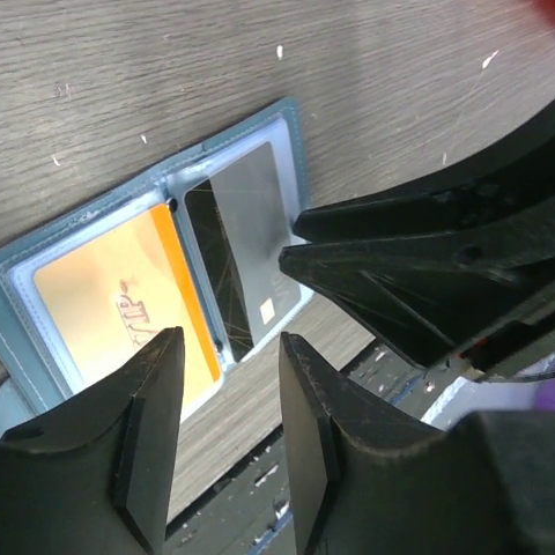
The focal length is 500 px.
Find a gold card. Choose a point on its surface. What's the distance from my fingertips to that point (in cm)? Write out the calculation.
Where the fingertips would meet: at (227, 340), depth ≈ 14.9 cm
Gold card: at (117, 289), depth ≈ 17.6 cm
Forward = object depth - fingertip depth = 17.6 - 14.9 = 2.7 cm
Right of the fingertips ≈ -3.9 cm
Down from the fingertips ≈ -1.5 cm
Distance = √(forward² + right² + down²) = √(2.7² + (-3.9)² + (-1.5)²) = 5.0 cm
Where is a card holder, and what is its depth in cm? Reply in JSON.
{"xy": [157, 259], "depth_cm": 18.5}
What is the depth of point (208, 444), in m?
0.245
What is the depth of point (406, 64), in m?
0.292
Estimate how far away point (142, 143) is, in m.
0.181
